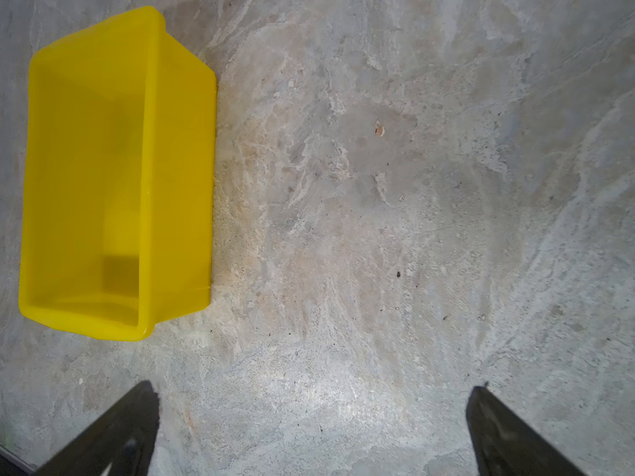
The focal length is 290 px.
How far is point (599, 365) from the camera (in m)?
0.17
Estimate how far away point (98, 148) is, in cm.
33.6
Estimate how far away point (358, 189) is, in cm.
23.2
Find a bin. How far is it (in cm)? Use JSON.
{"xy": [118, 176], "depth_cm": 34.3}
